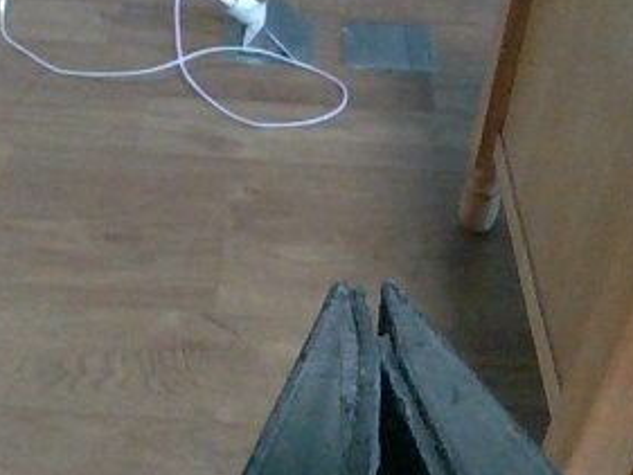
<question>which one closer to camera, the spot at pixel (595,167) or the spot at pixel (41,37)?</question>
<answer>spot at pixel (595,167)</answer>
<question>Nearer to camera: the spot at pixel (395,19), or the spot at pixel (600,214)?</question>
<answer>spot at pixel (600,214)</answer>
<question>How far do you reckon the spot at pixel (595,167) is from the spot at pixel (381,334), in centimetres? Just the number.</question>
<answer>45.3</answer>
<question>distance camera the spot at pixel (381,334)
Measure in centimetres. Just the number.</question>
<answer>9.0</answer>
